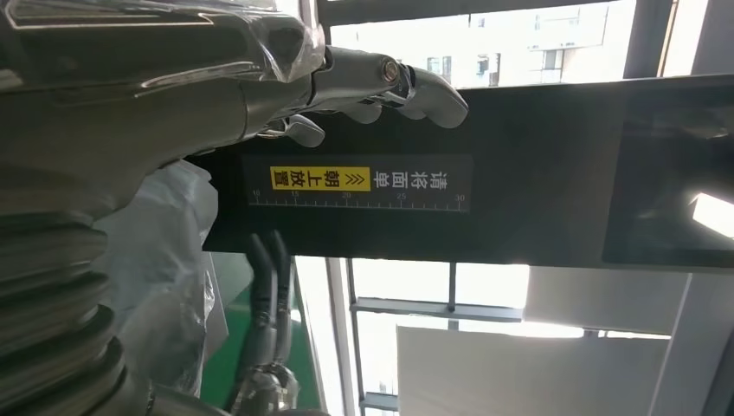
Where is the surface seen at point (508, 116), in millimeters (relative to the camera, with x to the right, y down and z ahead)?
(106, -72, 280)

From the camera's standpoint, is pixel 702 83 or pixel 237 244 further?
pixel 237 244

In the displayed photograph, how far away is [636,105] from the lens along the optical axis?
0.260 m

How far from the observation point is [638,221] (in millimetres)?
285

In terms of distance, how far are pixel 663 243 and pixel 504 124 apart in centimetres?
15.5

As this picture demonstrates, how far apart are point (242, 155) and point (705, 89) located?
0.355 meters

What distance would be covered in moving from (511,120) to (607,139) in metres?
0.069

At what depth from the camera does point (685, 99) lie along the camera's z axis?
25.3 centimetres

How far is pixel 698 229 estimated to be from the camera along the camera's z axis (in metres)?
0.279

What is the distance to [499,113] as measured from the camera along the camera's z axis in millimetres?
281

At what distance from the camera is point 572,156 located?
28.0 cm

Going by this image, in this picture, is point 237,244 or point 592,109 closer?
point 592,109

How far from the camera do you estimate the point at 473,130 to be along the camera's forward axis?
0.948 ft

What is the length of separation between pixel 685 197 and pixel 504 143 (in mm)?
138

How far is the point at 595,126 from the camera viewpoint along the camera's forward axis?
0.885 feet

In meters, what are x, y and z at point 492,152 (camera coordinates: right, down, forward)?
(0.097, -0.046, 0.291)

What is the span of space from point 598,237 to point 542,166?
0.074 m

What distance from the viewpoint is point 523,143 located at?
0.934 feet

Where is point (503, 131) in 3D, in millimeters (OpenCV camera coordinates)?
(103, -61, 285)

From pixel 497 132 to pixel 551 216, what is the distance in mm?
82
